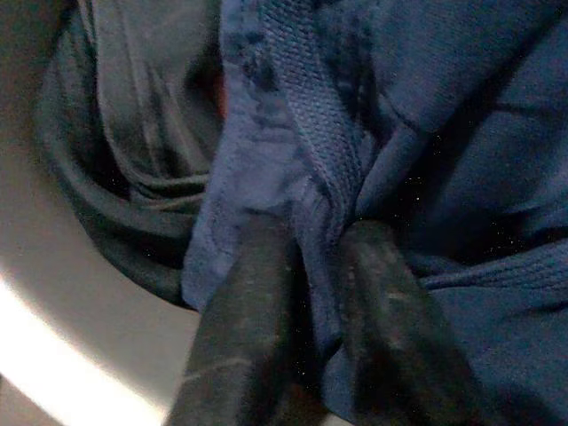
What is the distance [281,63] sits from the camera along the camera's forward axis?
0.078 m

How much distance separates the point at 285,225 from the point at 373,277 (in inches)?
1.18

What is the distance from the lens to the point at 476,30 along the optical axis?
0.209 feet

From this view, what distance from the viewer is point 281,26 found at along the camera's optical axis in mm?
76

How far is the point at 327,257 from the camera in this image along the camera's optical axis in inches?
3.17

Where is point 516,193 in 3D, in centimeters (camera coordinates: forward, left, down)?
(8.6, -5.5, -0.5)

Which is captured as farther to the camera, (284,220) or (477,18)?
(284,220)

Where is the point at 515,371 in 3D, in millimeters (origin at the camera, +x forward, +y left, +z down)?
(81, -52, 36)

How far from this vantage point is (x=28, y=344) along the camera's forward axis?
0.071m

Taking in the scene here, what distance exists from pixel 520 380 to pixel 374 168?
5.7cm

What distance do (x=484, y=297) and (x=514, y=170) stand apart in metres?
0.031

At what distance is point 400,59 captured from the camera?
72mm

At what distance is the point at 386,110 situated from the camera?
7.9cm

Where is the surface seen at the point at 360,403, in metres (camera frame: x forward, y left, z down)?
(0.064, -0.013, 0.034)

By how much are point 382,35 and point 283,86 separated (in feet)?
0.076

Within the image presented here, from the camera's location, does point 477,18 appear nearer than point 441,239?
Yes

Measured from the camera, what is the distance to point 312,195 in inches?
3.36

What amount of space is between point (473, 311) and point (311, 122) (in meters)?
0.060

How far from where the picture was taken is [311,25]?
0.250 feet
